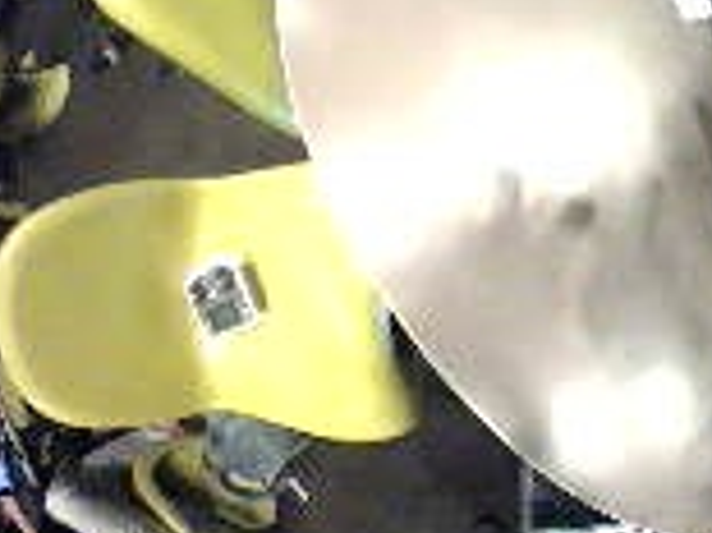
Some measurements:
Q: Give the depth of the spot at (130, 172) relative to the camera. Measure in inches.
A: ~58.3 inches
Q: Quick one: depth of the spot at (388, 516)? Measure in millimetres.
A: ~1078 millimetres
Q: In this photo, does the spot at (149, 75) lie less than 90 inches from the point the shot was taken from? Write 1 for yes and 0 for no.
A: 1
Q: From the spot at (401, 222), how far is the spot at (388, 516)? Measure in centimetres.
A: ~128.8 centimetres
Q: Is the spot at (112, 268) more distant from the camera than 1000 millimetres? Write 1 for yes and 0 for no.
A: 0
